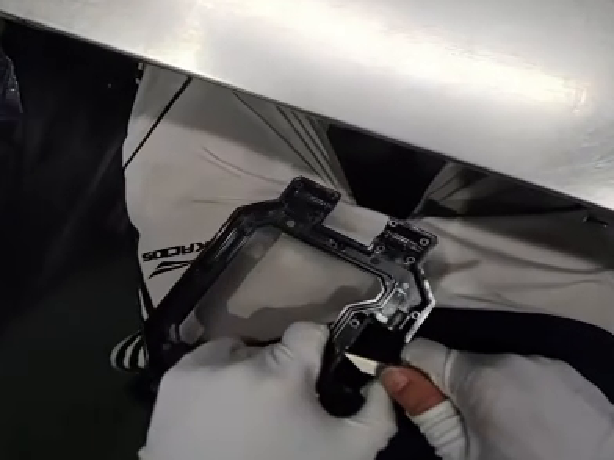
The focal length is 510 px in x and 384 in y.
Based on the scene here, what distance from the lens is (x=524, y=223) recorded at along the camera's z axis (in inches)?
17.19

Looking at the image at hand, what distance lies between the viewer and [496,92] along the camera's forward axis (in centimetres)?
21.8

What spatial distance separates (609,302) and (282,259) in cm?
27.8

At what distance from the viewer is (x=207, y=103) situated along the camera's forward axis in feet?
1.19

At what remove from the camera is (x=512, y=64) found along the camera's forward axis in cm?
21.4

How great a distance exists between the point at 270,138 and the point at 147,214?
121 millimetres

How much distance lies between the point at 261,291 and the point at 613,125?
0.28 metres

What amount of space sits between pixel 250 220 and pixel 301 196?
3.9 centimetres

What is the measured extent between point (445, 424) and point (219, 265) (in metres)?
0.17

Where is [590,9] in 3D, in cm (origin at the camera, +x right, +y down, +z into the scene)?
(13.3, -13.4, 20.4)

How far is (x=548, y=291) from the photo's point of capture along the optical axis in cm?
40.6

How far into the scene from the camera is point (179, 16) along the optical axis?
0.703ft

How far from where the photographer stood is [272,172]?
0.39 metres

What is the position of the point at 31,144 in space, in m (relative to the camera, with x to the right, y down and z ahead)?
(-0.187, -0.078, 0.355)

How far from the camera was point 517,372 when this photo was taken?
277mm

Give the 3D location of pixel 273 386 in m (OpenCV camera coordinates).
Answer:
(-0.014, 0.094, 0.277)

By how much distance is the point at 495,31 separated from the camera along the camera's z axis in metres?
0.21
